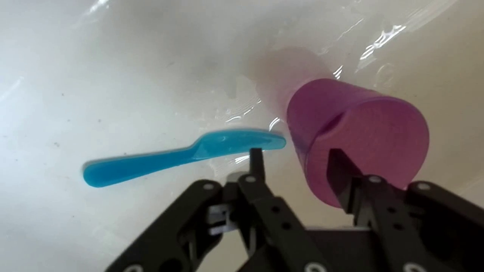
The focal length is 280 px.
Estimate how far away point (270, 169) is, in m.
0.262
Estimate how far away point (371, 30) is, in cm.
21.5
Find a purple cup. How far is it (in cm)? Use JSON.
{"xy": [360, 128], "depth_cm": 22.3}
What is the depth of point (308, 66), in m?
0.222
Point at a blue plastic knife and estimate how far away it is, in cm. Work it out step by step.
Position in the image: (181, 155)
Edges: (83, 175), (277, 133)
Apparent size = sqrt((277 - 83)**2 + (175 - 133)**2) = 198 px
Actual size ~ 16.9 cm
Distance = focal length * actual size / apparent size = 280 * 16.9 / 198 = 23.9 cm
